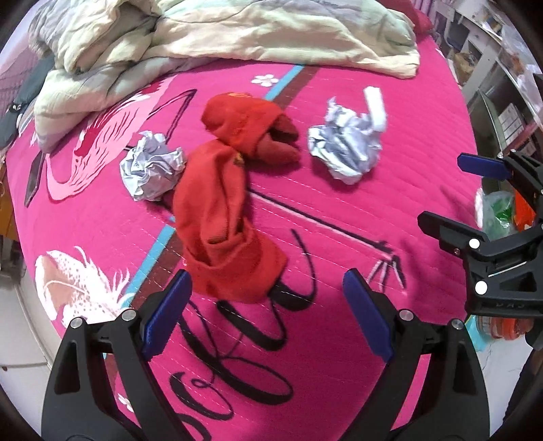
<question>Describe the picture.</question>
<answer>Black robot gripper parts reach over a bright pink patterned cloth holding crumpled rust-red fabric and two crumpled silvery objects, with a pale blanket at the top.</answer>
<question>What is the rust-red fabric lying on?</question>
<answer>The rust-red fabric is lying on a bright pink patterned cloth.</answer>
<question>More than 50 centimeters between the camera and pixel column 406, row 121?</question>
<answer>no</answer>
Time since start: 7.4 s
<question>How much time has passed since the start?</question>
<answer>7.4 seconds</answer>
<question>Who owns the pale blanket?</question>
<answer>I can't tell from the photo who owns the pale blanket.</answer>
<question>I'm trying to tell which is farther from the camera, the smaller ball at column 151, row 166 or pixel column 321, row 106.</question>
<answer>I'd go with pixel column 321, row 106.</answer>
